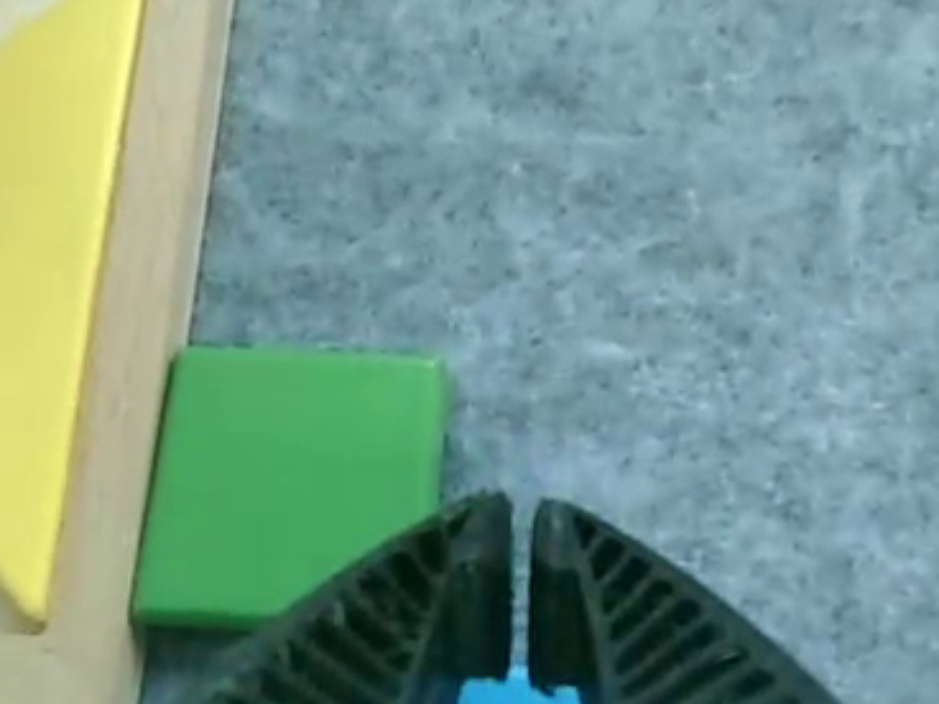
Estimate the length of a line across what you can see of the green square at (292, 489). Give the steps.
Actual size ~ 3.6 cm
Endpoints: (154, 483), (440, 497)
Apparent size = sqrt((440 - 154)**2 + (497 - 483)**2) = 286 px
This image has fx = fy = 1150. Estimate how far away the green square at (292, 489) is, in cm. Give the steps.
Depth = focal length * actual size / apparent size = 1150 * 3.6 / 286 = 14.5 cm
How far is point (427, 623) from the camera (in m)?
0.105
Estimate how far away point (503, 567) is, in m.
0.119
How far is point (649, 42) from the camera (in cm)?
17.3
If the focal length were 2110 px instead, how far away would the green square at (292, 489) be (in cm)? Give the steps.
Depth = focal length * actual size / apparent size = 2110 * 3.6 / 286 = 26.6 cm
